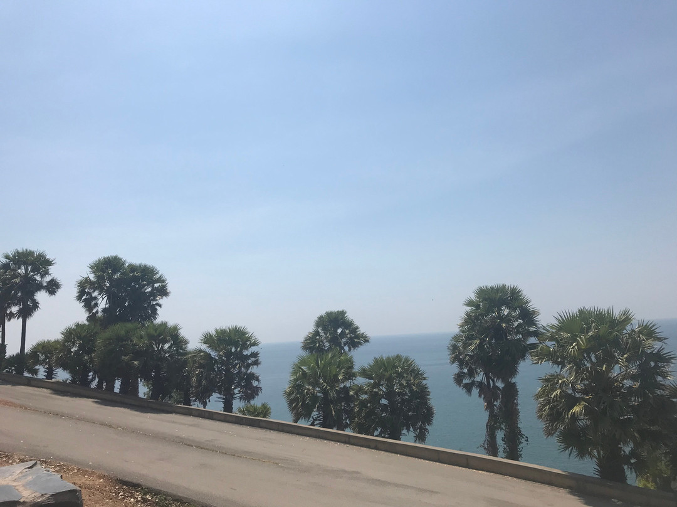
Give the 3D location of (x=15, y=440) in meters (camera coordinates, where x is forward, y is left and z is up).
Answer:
(13.09, 9.44, -5.46)

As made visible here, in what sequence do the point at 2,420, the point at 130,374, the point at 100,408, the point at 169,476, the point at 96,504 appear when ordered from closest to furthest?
the point at 96,504 < the point at 169,476 < the point at 2,420 < the point at 100,408 < the point at 130,374

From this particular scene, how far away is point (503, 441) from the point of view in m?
19.8

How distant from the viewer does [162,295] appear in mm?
31531

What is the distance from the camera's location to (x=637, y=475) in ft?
34.9

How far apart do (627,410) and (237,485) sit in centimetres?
910

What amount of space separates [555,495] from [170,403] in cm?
1552

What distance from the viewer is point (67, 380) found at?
1010 inches

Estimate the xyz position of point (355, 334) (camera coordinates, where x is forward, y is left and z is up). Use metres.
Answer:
(33.12, -1.23, -5.96)

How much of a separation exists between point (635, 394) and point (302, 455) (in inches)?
345

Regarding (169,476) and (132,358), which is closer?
(169,476)

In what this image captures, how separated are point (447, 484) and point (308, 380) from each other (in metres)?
9.29

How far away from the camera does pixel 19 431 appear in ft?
46.6

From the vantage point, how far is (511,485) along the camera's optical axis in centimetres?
1070

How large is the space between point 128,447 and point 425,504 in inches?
343

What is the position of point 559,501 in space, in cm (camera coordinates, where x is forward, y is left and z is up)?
(977, -483, -540)

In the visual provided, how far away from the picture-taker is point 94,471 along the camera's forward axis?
1060 cm

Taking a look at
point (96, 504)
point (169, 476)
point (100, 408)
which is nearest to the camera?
point (96, 504)

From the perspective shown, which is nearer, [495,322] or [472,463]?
[472,463]

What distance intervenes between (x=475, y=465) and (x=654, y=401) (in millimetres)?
4577

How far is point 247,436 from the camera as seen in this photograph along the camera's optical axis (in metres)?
15.1

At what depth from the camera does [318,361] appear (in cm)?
1989

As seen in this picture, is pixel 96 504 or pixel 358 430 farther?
pixel 358 430
